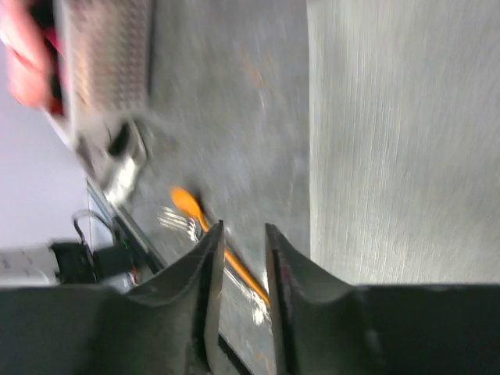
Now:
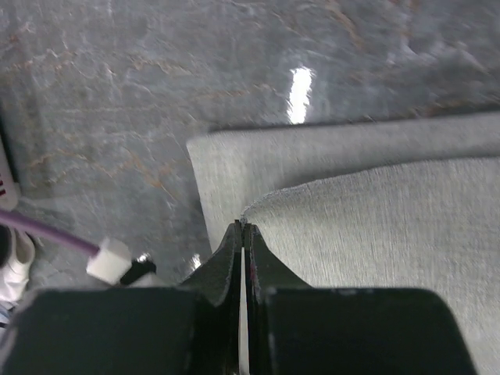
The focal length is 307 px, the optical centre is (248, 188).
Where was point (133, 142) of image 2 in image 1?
[247, 41]
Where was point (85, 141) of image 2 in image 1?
[209, 46]
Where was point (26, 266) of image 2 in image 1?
[136, 168]
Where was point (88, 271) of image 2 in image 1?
moved
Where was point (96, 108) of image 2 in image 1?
[225, 12]
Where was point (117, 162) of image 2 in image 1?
[229, 63]
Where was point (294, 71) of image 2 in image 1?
out of view
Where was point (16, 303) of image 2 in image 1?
[120, 207]
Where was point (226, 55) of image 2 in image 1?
out of view
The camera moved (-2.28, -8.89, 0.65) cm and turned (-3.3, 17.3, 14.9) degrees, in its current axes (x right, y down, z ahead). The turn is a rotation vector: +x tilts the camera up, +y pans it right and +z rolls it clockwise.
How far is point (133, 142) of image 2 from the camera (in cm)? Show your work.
Same point in image 1: (247, 41)
Lens distortion: small
With the camera's turn undone = (247, 41) rotated by (3.3, -17.3, -14.9) degrees = (105, 26)
Shift in y = 26 - 142 = -116 px
Pixels from centre = 26 - 188 = -162 px
Depth = (focal length * move down - pixels from centre * move ahead) / shift = (307 * (-8.89) - (-162) * 0.65) / (-116) = (-2729.23 - (-105.3)) / (-116) = -2623.93 / (-116) = 22.6 cm
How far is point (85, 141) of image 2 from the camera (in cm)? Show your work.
Same point in image 1: (209, 46)
Lens distortion: small
With the camera's turn undone = (209, 46) rotated by (3.3, -17.3, -14.9) degrees = (61, 37)
Shift in y = 37 - 141 = -104 px
Pixels from centre = 37 - 188 = -151 px
Depth = (focal length * move down - pixels from centre * move ahead) / shift = (307 * (-8.89) - (-151) * 0.65) / (-104) = (-2729.23 - (-98.15)) / (-104) = -2631.08 / (-104) = 25.3 cm
